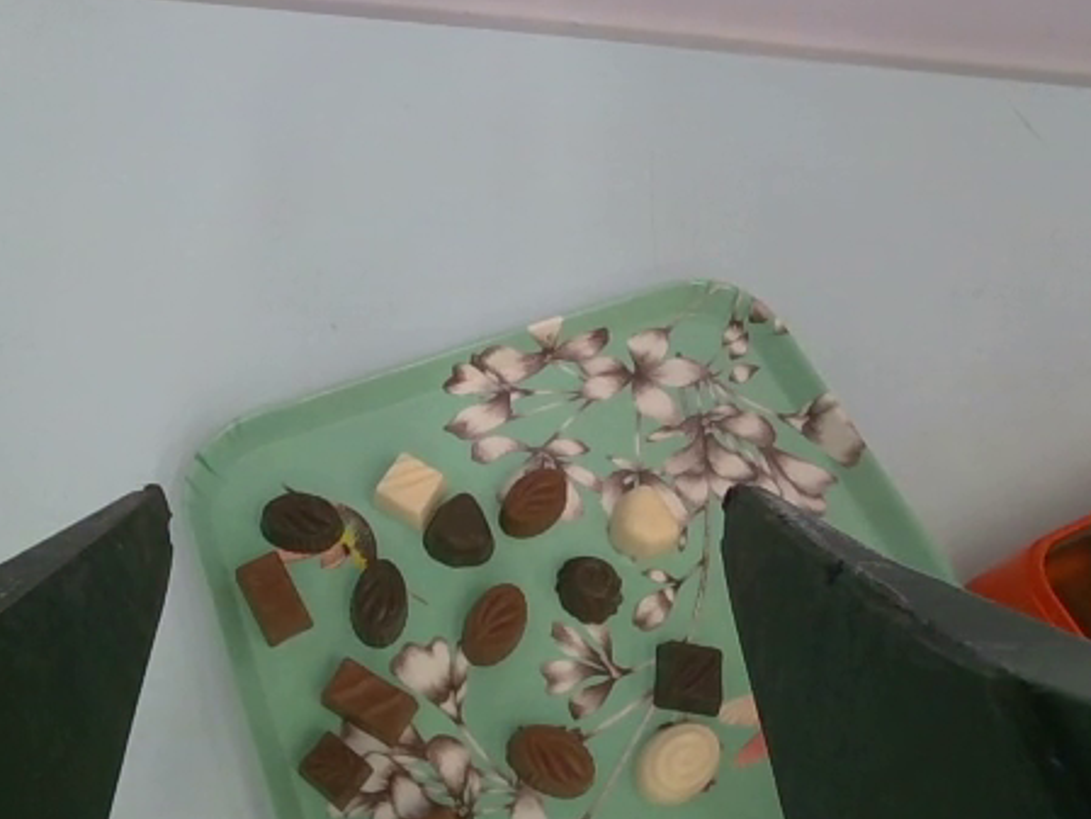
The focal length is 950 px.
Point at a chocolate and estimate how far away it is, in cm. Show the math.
Position in the image: (270, 594)
Endpoints: (253, 560), (291, 636)
Size in pixels = √((291 − 253)² + (636 − 560)²) = 85 px
Real size ≈ 3.5 cm
Depth = focal length × real size / size in pixels = 950 × 3.5 / 85 = 39.1 cm
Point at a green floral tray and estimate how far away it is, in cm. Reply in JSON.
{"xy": [676, 387], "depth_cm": 47.5}
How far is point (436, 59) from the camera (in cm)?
59.5
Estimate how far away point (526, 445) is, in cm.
45.1
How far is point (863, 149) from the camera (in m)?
0.579
